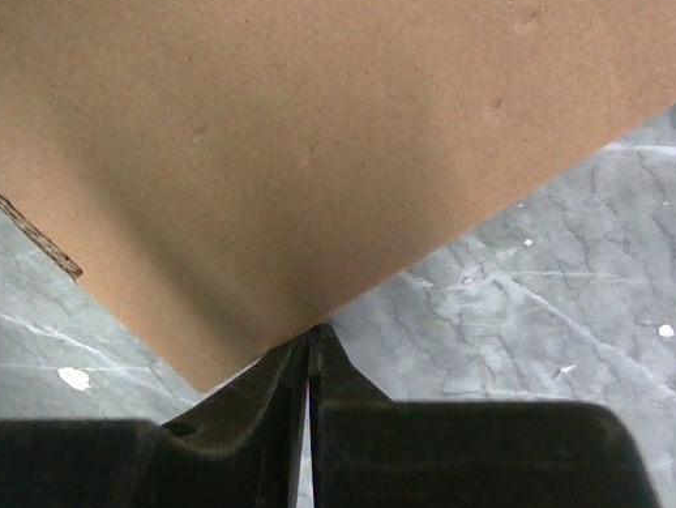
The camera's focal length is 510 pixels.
> What is the direct line distance between point x=359, y=222 and point x=604, y=321 (centimeters)? Round it. Just the number.
8
> Say the depth of point x=89, y=257. Answer in centimeters. Round it. Just the number.
12
> Is point x=397, y=217 at less than 20 centimetres from the camera? Return a boolean.
true
> Which is nearest the camera out of point x=276, y=256 and point x=604, y=321?
point x=276, y=256
> Out of point x=183, y=37 and point x=555, y=230, which one is the farther away?
point x=555, y=230
